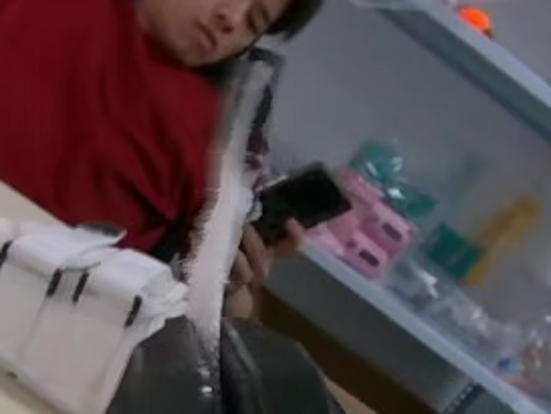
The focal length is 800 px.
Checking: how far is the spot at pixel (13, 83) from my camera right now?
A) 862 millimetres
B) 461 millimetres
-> A)
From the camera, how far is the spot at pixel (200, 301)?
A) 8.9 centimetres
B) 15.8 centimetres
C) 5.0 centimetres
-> A)
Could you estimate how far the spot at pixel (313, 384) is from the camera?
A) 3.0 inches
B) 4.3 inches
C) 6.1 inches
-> A)
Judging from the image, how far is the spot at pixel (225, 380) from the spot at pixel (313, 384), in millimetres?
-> 10 millimetres
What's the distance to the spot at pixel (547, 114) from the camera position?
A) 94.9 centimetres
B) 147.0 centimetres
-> B)
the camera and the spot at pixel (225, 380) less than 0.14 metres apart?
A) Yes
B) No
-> A)
